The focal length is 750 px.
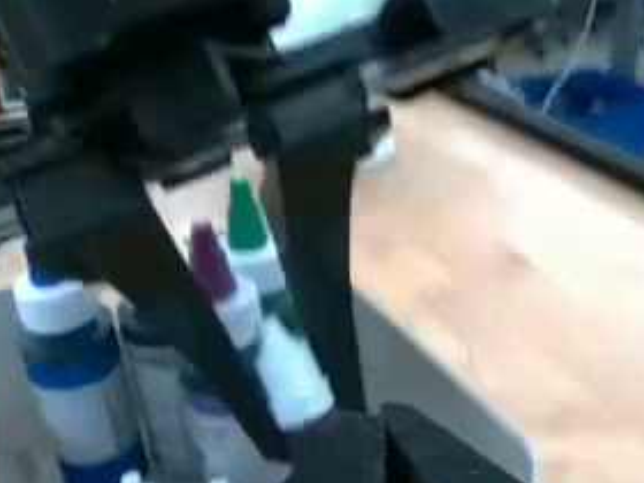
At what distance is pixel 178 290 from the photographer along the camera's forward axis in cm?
17.3

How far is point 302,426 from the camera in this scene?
0.184m

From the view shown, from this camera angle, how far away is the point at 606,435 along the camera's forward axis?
35.8cm

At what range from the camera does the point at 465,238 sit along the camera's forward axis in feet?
1.761

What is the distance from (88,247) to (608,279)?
1.296 feet

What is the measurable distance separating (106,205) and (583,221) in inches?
17.78

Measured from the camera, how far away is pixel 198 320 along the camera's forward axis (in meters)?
0.175

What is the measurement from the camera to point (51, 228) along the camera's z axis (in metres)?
0.162

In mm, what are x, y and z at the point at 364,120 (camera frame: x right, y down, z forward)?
(10, -28, 179)

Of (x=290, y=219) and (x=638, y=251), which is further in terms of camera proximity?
(x=638, y=251)

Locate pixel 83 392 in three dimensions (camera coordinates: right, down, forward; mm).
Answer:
(-96, 61, 296)

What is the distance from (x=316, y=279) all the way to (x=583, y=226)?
403 millimetres

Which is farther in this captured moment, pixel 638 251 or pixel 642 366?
pixel 638 251

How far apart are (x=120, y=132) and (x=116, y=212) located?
0.057 feet

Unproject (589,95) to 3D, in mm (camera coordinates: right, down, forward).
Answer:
(961, -519, 2746)

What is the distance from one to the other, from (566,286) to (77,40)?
392 millimetres

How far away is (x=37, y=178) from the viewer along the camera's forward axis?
16.0 centimetres

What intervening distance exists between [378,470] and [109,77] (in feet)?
0.369

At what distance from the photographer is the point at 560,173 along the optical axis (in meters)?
0.621

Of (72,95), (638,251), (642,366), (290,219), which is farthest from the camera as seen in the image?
(638,251)

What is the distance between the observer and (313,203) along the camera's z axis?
0.595ft

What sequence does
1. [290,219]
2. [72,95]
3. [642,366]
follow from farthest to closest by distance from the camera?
[642,366]
[290,219]
[72,95]

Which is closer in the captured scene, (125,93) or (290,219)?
(125,93)
